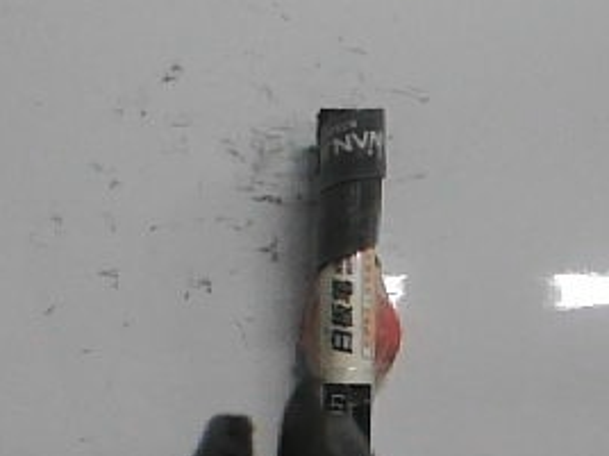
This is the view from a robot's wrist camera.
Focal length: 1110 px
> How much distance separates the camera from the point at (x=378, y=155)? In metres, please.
0.329 m
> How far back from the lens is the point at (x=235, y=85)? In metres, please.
0.355 m
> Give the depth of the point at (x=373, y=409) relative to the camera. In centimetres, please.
34.6 cm
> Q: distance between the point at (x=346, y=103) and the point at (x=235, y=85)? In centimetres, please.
3.6 cm
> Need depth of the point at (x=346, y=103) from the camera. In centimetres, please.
35.6 cm
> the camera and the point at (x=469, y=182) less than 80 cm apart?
yep
